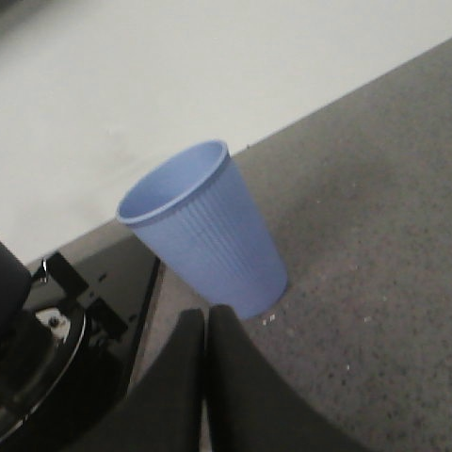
fingers to the pale-blue ribbed cup how far
Round it. Tell me briefly.
About 14 centimetres straight-line.
